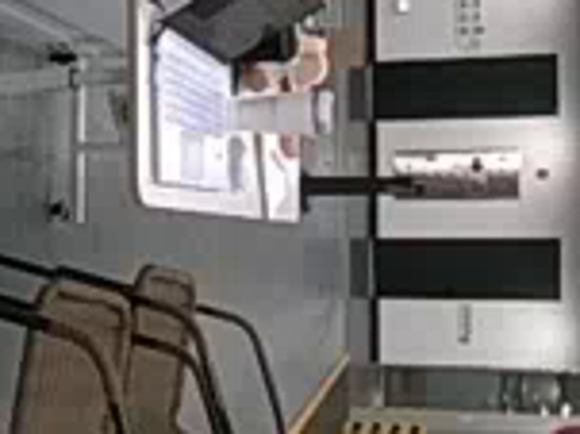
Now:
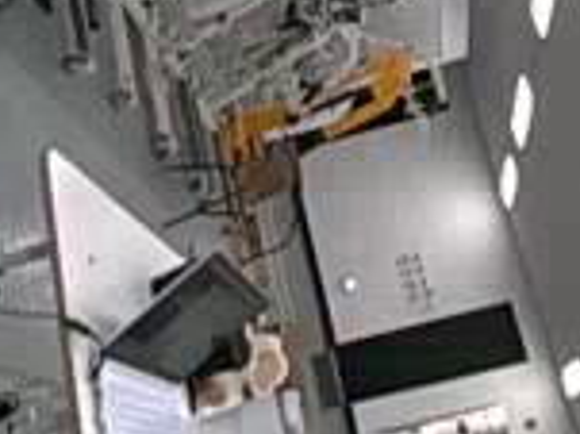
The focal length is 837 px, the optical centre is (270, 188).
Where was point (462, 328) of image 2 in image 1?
[503, 70]
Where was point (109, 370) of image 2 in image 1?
[167, 38]
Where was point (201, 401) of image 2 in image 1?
[243, 84]
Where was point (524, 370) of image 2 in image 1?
[551, 123]
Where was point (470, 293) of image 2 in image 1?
[519, 38]
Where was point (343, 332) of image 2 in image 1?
[385, 50]
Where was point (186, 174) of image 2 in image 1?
out of view
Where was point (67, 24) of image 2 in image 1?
out of view
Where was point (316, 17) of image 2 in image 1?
out of view
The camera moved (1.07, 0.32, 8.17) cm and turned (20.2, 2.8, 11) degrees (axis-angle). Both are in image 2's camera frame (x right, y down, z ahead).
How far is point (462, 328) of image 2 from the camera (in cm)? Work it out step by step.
Same point in image 1: (503, 70)
Lens distortion: small
With the camera's turn undone = (503, 70) rotated by (-20.2, -2.8, -11) degrees = (462, 328)
Parallax in x = 462 - 462 = 0 px, too small to triangulate
Depth by eye ≈ 877.7 cm
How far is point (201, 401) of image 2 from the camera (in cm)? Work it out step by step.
Same point in image 1: (243, 84)
Lens distortion: small
With the camera's turn undone = (243, 84) rotated by (-20.2, -2.8, -11) degrees = (210, 393)
Parallax in x = 210 - 201 = 9 px, too small to triangulate
Depth by eye ≈ 163.3 cm
